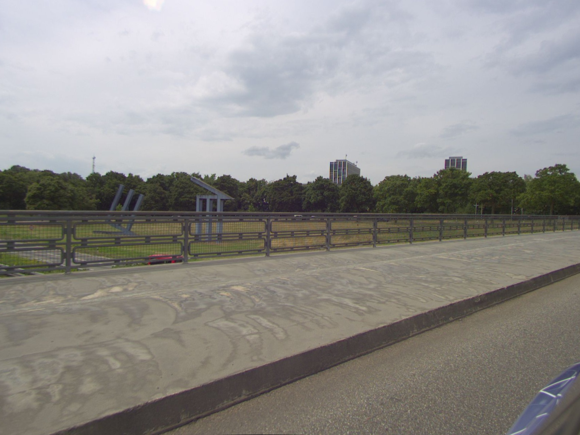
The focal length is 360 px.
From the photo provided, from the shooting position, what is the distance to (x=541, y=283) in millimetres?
7771

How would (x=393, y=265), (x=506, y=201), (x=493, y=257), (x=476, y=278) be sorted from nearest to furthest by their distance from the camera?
(x=476, y=278) → (x=393, y=265) → (x=493, y=257) → (x=506, y=201)

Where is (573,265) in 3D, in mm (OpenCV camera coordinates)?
(7029, 1138, 9456)

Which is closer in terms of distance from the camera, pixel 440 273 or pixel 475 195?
pixel 440 273

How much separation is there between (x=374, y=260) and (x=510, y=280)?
2715mm

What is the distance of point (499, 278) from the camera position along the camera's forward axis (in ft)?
23.7

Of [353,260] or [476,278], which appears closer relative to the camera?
[476,278]

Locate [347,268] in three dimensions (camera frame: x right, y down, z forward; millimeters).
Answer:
(1228, 1015, 7640)

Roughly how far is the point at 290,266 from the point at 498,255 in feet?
22.1

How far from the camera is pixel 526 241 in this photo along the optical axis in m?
15.5

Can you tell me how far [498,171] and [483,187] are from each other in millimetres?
3989

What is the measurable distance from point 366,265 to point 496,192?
78207 mm

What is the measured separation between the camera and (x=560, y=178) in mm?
65255

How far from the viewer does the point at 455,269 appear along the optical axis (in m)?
8.08

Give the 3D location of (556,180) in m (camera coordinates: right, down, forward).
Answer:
(47.59, -6.40, 67.53)

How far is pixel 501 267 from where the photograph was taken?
8446 mm

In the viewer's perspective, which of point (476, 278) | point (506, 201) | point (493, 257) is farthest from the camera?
point (506, 201)

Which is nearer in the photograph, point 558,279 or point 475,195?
point 558,279

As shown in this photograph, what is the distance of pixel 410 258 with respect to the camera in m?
9.37

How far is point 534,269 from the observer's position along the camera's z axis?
28.2 ft

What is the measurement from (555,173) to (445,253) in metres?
69.5

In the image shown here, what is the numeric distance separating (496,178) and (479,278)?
3149 inches

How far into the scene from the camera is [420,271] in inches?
301
